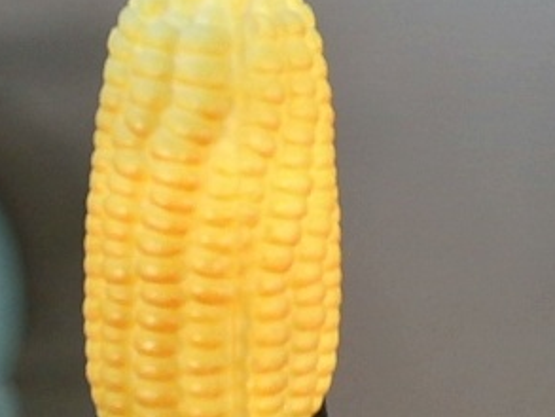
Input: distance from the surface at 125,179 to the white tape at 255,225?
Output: I'd need a view that shows the white tape, and this one doesn't.
